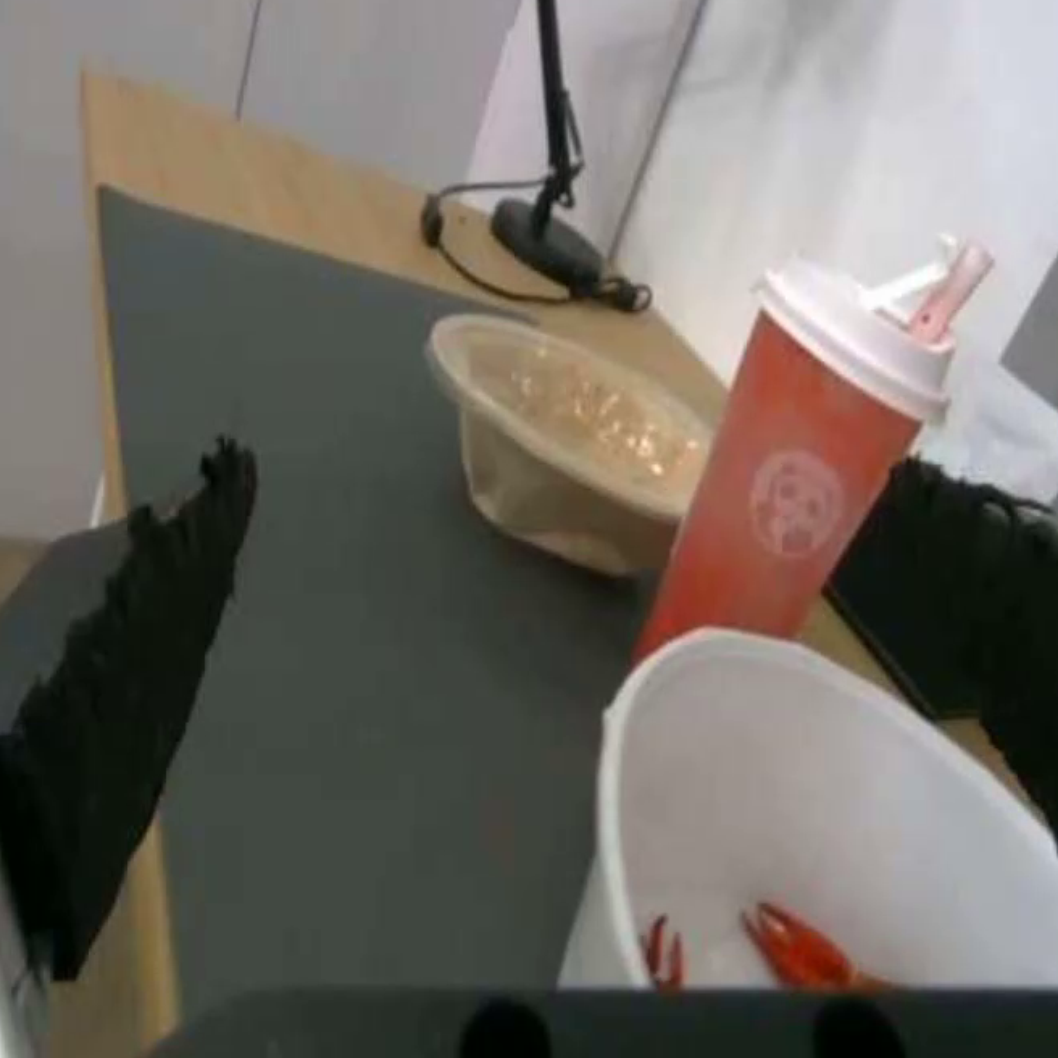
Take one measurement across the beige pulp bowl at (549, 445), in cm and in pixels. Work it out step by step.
Real size ~ 13.0 cm
Edges: (512, 534), (589, 350)
Size in pixels = sqrt((589 - 512)**2 + (534 - 350)**2) = 199 px
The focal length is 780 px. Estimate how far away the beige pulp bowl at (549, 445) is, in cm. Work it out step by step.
Depth = focal length * real size / size in pixels = 780 * 13.0 / 199 = 51.0 cm
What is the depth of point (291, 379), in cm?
51.1
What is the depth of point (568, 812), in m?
0.345
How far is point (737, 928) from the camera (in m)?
0.324
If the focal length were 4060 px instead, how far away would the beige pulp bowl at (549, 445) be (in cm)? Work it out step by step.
Depth = focal length * real size / size in pixels = 4060 * 13.0 / 199 = 265.2 cm
